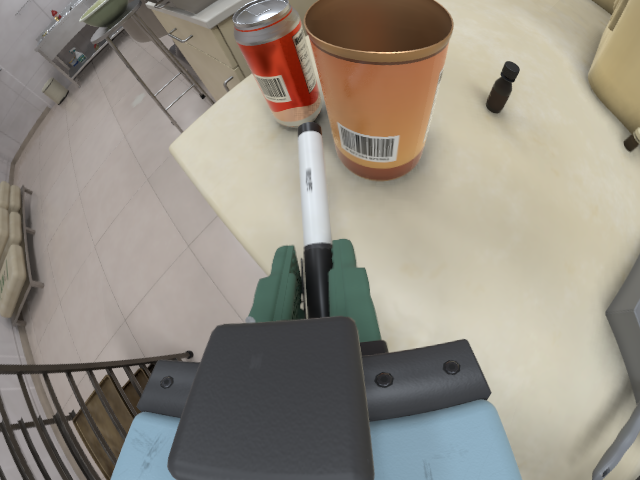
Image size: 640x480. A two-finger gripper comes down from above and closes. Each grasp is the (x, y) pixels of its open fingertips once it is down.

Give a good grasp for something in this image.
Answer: [[486, 76], [519, 95]]

